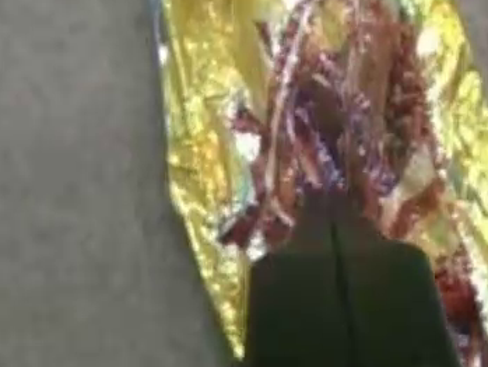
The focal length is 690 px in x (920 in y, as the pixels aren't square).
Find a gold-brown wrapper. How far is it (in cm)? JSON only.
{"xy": [312, 46], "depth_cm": 15.2}
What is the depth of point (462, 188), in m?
0.152
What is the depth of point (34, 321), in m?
0.126
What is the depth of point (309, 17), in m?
0.154
